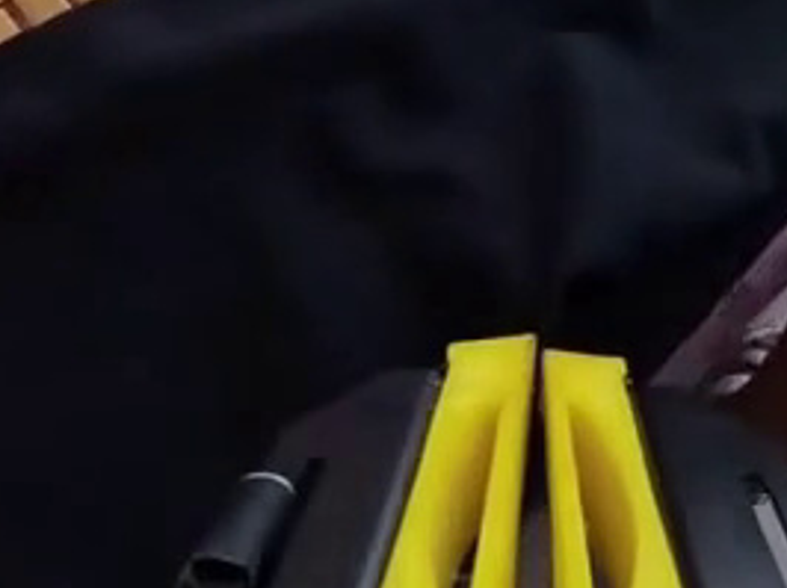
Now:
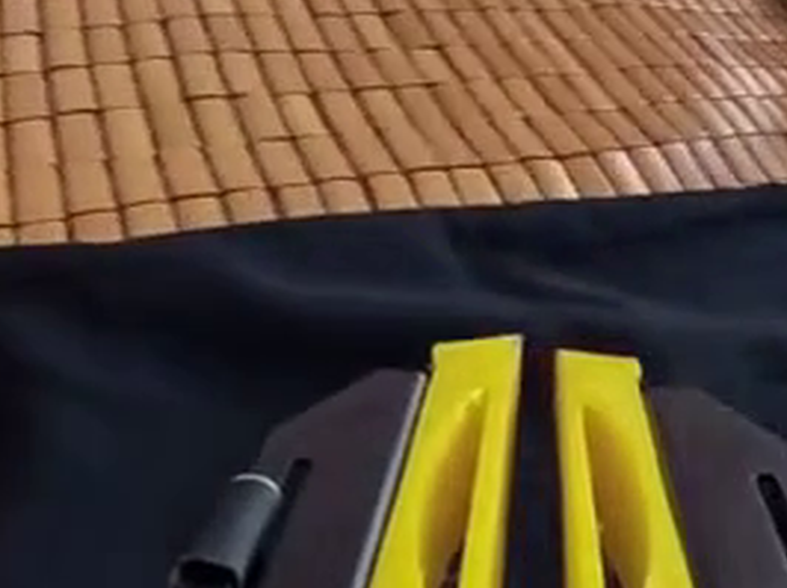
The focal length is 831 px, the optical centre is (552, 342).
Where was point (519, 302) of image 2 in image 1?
[167, 55]
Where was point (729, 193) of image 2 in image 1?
out of view
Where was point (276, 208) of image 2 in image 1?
out of view
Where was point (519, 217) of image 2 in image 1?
out of view
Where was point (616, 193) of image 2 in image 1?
out of view
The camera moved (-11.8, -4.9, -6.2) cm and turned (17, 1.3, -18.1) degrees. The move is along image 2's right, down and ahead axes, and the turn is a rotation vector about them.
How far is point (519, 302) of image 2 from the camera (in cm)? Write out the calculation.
Match in image 1: (167, 55)
Lens distortion: too large to triangulate
Depth ≈ 39.2 cm
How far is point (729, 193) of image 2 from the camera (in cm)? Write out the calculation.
Match in image 1: out of view, so can't triangulate
Depth ≈ 52.2 cm
